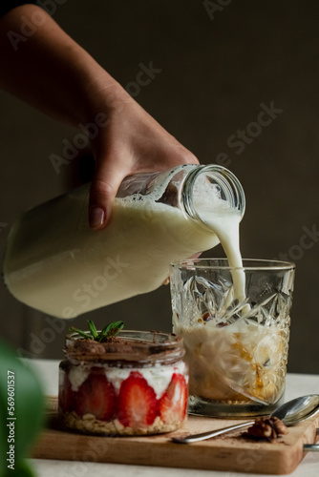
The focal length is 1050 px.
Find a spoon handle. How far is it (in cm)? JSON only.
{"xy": [210, 433], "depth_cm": 64.8}
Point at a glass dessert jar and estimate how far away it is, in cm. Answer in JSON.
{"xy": [124, 383], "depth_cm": 64.9}
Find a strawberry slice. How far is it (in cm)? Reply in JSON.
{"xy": [137, 402], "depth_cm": 64.7}
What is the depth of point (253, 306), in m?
0.736
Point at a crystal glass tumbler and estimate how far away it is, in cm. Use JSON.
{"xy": [233, 333], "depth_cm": 73.2}
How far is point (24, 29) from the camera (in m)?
0.924
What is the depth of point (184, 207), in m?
0.738
